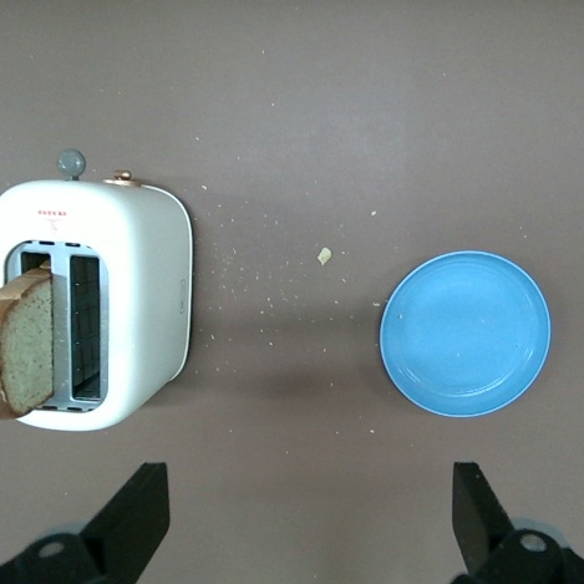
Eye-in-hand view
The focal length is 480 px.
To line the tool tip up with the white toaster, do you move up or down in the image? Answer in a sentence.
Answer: Go up.
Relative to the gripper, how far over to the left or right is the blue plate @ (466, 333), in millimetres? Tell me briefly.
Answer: Should be 157mm to the right.
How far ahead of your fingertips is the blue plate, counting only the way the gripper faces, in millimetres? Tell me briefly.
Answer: Approx. 411mm.
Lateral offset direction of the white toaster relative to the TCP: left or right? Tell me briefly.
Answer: Left, I think.
